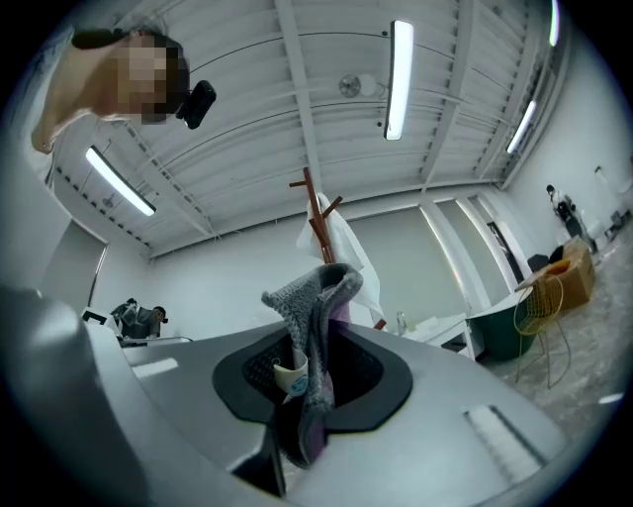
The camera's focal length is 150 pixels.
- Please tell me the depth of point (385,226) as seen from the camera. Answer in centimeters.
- 214.5 centimeters
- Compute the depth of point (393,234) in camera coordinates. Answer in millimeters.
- 2059 millimeters
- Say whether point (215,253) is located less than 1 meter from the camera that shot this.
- no
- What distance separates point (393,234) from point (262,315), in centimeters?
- 203.4 centimeters
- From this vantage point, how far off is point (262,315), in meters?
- 1.487 meters
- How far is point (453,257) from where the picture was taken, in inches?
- 68.4 inches
